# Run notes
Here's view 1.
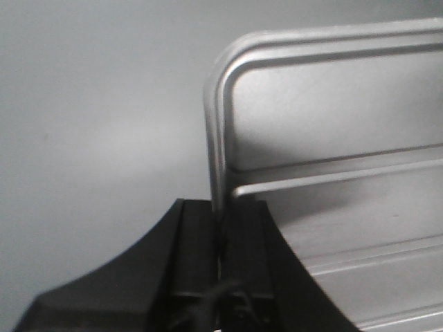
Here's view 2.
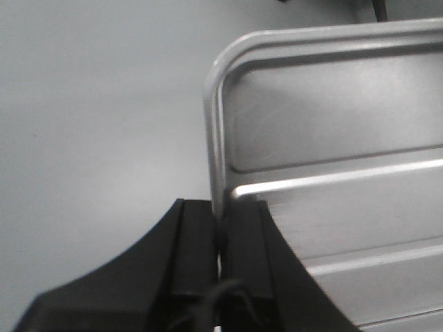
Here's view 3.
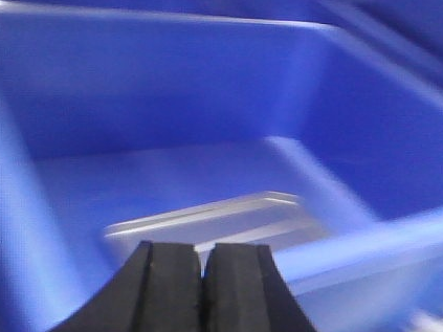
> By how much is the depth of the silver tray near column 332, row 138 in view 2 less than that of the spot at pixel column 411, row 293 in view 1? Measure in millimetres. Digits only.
38
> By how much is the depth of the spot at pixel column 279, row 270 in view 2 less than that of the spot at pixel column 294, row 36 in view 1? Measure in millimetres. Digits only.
32
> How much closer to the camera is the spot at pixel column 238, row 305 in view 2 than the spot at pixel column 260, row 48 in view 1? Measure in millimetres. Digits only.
38
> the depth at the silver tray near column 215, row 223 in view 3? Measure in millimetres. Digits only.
544
